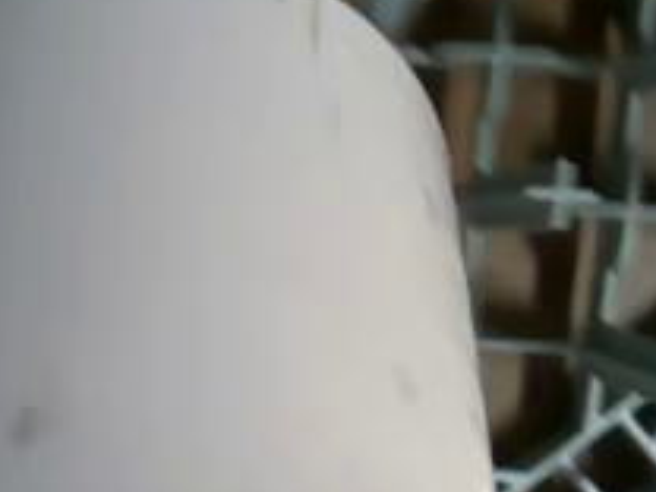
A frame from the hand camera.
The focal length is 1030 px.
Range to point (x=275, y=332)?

Somewhere near 7.5 cm.

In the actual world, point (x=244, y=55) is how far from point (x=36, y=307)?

approx 2.9 cm

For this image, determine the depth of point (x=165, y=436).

6.9 cm or so.

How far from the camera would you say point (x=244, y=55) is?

Point (x=244, y=55) sits about 8.9 cm away.

